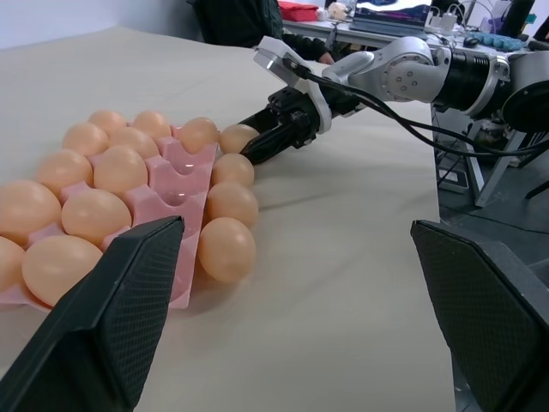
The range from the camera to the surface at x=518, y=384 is 60 mm.
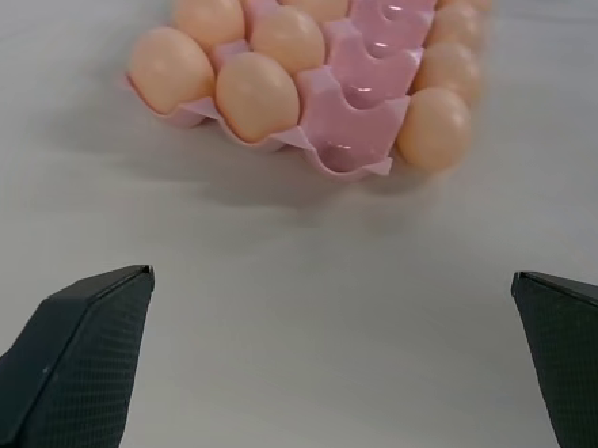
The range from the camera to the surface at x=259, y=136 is 265 mm.
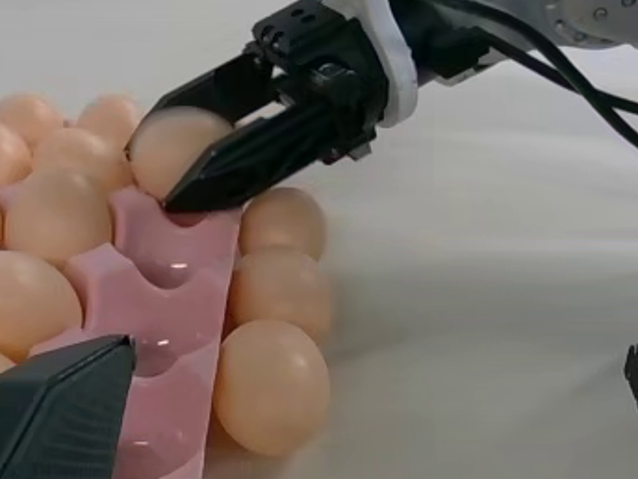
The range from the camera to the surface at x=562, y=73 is 308 mm.
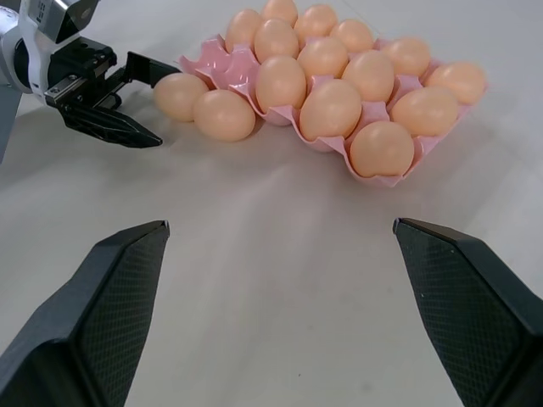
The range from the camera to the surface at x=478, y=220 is 219 mm.
